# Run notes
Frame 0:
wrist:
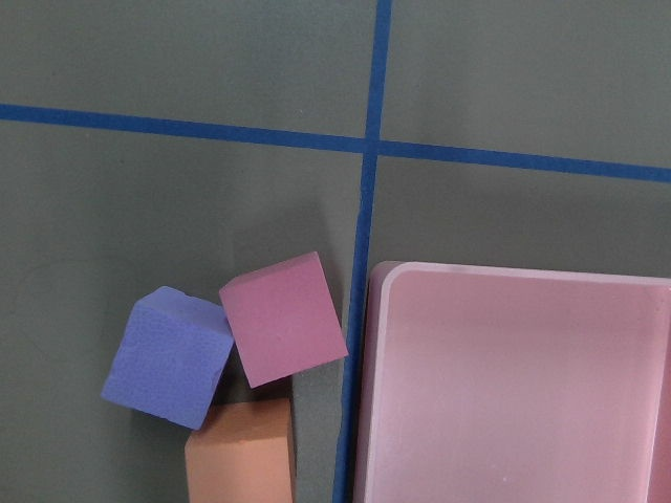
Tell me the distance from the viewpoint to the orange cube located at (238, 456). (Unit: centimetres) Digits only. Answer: 28.7
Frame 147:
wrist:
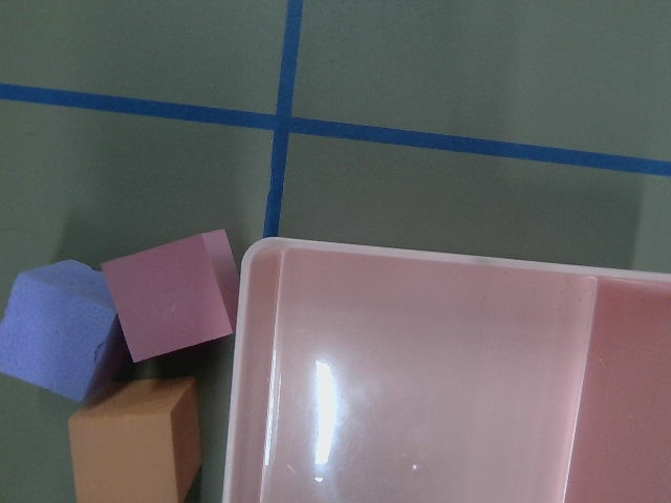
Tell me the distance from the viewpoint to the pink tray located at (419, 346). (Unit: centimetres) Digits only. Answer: 33.8
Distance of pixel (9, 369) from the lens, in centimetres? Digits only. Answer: 27.8
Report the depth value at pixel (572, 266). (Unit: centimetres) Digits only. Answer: 23.0
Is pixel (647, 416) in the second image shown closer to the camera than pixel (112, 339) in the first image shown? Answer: yes
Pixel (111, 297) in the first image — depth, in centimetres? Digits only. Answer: 33.3
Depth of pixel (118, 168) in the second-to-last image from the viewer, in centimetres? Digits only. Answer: 32.7
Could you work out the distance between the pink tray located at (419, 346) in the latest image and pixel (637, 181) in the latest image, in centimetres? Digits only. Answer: 18.8
